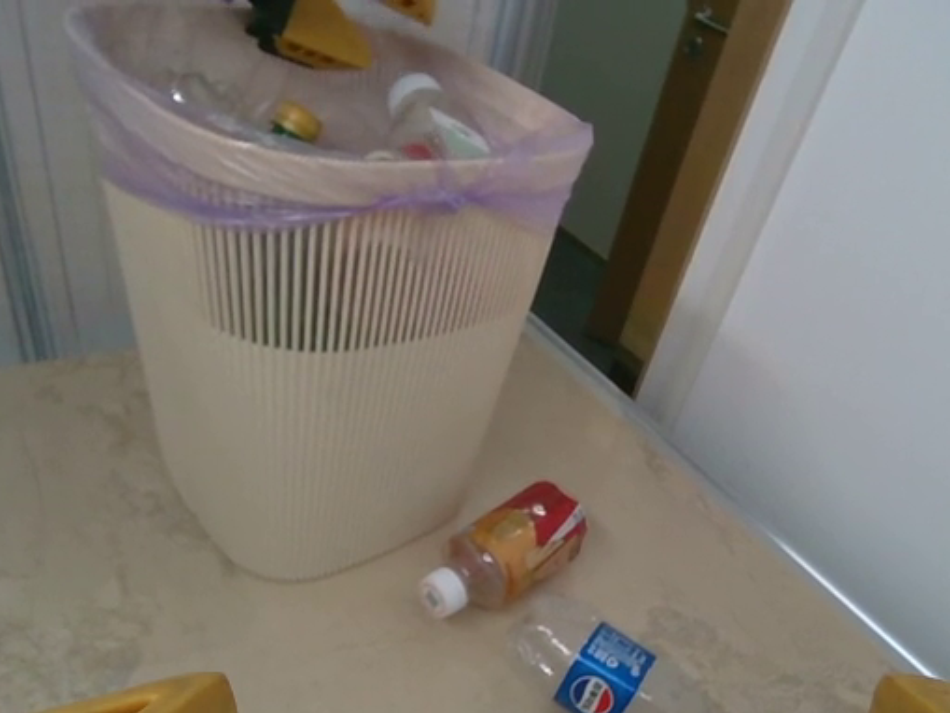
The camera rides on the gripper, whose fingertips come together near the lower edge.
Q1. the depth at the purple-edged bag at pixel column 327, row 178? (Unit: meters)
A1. The purple-edged bag at pixel column 327, row 178 lies at roughly 0.306 metres from the camera.

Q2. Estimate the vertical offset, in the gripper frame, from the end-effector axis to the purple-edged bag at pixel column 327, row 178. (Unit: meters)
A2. For the arm to point straight at the purple-edged bag at pixel column 327, row 178, its up/down shift in the tool frame is 0.034 metres up.

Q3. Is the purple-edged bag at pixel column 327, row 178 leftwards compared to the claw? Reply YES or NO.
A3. YES

